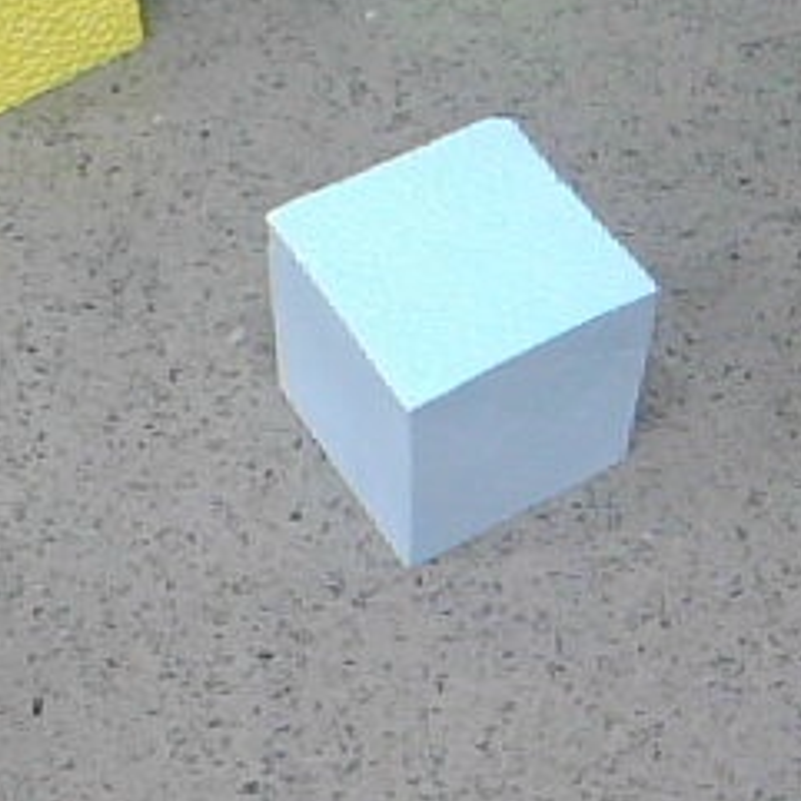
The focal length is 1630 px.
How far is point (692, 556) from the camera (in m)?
0.363
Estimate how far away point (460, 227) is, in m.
0.334
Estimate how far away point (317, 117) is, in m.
0.436
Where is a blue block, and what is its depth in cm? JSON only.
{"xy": [460, 314], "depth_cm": 32.2}
